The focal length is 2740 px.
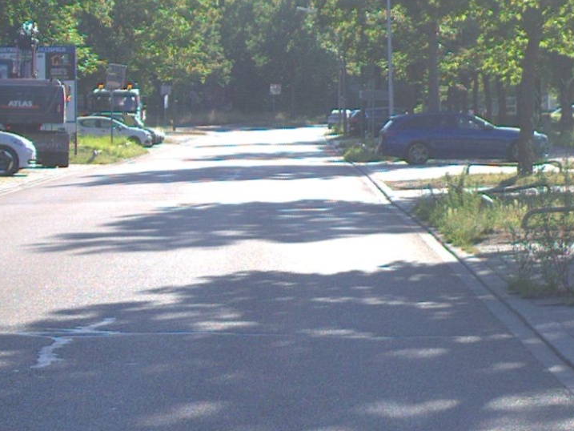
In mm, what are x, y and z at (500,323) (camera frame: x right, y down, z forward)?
(1500, 749, 19266)

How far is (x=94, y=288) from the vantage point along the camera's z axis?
22.3 meters

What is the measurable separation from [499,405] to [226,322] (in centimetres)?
508

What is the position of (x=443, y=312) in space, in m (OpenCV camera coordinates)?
(1.16, 0.71, 20.31)

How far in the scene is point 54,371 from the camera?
15.6 m

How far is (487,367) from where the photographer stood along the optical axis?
16.1 m

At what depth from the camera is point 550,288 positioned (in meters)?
21.5

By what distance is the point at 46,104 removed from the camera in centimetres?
7776

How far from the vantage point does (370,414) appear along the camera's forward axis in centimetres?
1355

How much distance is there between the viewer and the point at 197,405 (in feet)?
45.6

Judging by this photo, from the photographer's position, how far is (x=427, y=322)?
19.2 m

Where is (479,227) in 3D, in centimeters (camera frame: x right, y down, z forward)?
(217, 13, 3100)

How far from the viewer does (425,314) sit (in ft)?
65.7
